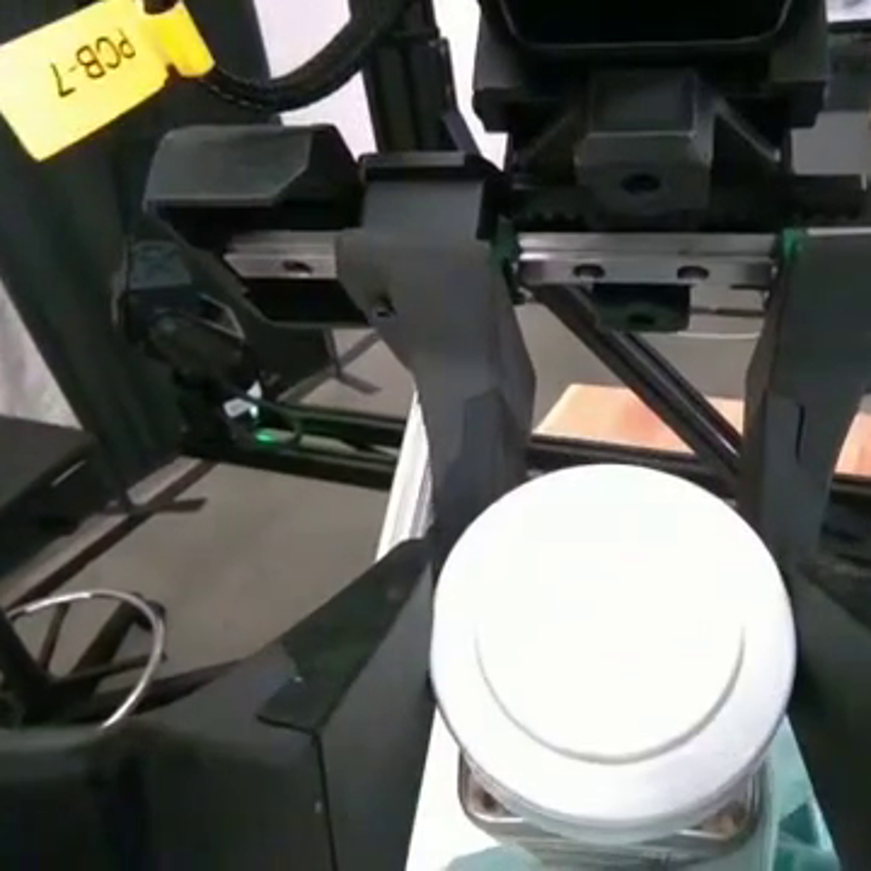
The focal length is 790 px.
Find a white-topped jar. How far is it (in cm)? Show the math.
Location: (610, 630)
Endpoints: (431, 665), (794, 665)
Apparent size = 794 - 431 = 363 px
Physical size ≈ 4.1 cm
Depth = focal length * physical size / apparent size = 790 * 4.1 / 363 = 8.9 cm
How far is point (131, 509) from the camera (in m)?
2.05
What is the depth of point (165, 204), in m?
0.14
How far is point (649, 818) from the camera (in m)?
0.08
